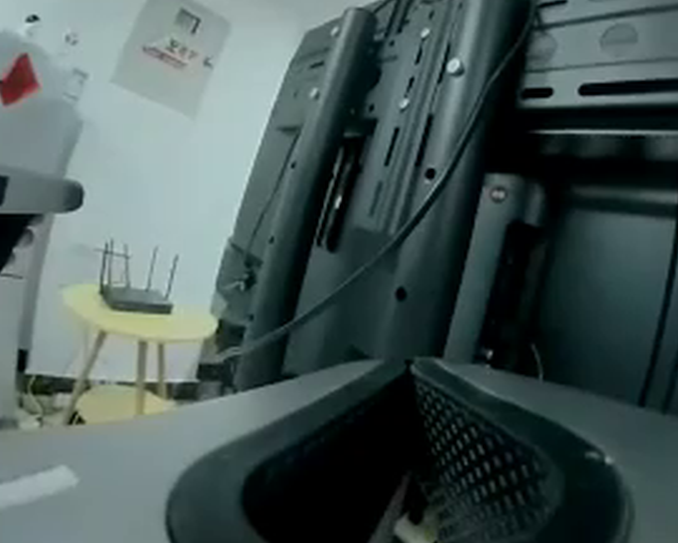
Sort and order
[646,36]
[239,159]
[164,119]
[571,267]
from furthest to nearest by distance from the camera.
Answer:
[239,159] → [164,119] → [571,267] → [646,36]

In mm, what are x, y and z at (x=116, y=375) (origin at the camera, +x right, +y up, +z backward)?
(-1178, -584, -1983)

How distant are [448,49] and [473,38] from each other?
0.09 metres

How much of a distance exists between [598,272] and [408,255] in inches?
6.48

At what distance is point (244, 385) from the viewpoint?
0.44 meters

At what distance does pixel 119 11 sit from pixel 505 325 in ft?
7.02

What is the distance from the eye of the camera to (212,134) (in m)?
1.96

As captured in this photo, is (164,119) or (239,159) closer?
(164,119)

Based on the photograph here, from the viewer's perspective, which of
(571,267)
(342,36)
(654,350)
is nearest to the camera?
(654,350)

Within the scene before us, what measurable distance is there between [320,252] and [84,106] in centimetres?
170.8

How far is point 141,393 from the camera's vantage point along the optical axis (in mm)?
1387

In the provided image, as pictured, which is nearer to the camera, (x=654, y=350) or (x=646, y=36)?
(x=646, y=36)

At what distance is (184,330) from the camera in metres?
1.40

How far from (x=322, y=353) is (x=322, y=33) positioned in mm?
715

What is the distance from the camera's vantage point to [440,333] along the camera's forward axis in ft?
0.87

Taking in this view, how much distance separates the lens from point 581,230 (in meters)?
0.29

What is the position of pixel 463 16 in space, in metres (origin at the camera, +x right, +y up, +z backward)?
(0.097, 0.205, -0.251)

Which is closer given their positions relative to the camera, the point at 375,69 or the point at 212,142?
the point at 375,69

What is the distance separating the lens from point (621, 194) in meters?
0.26

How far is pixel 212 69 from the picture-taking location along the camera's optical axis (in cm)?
184.2

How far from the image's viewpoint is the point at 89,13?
4.709ft

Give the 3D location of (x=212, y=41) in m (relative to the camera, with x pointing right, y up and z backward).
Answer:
(-0.728, 1.188, -1.788)

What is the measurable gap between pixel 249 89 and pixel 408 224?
2079 millimetres
